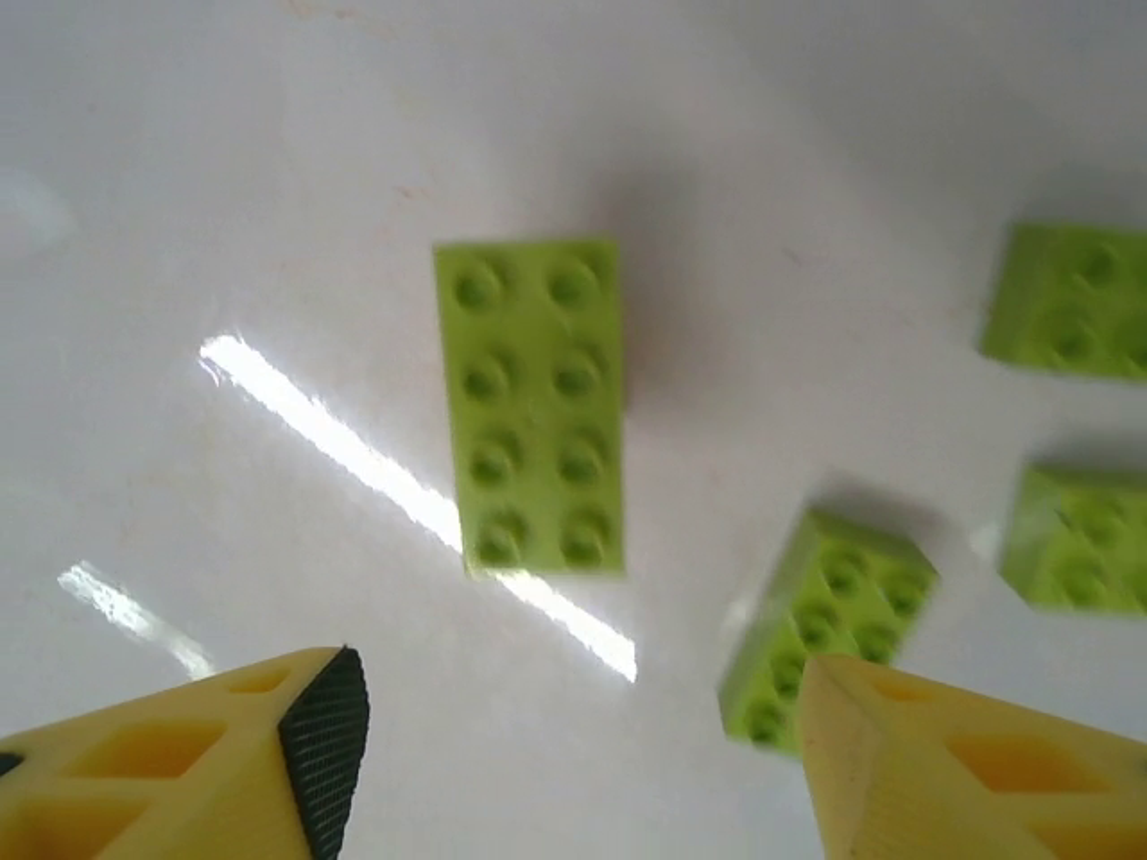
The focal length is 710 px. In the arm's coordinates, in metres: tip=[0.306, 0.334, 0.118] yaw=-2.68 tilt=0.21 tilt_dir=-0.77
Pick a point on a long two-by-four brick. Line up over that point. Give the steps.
Long two-by-four brick: at (531, 409)
Going straight down, the gripper lands at: (594, 553)
Error right in the image ≈ -0.012 m
Error up in the image ≈ 0.028 m
Image right, in the arm's axes = (cos(yaw), sin(yaw)) = (cos(-2.68), sin(-2.68)) = (-0.895, -0.445)
Image up, in the arm's axes = (-sin(yaw), cos(yaw)) = (0.445, -0.895)
Move = error right × image right + error up × image up = -0.012 × (-0.895, -0.445) + 0.028 × (0.445, -0.895) = (0.023, -0.020) m
New position = tip + move = (0.306, 0.334) + (0.023, -0.020) = (0.329, 0.314) m
Length of the move = √(0.023² + (-0.020)²) = 0.030 m
Lined up before the move (within 0.02 m)? 0.030 ≥ 0.02, so no
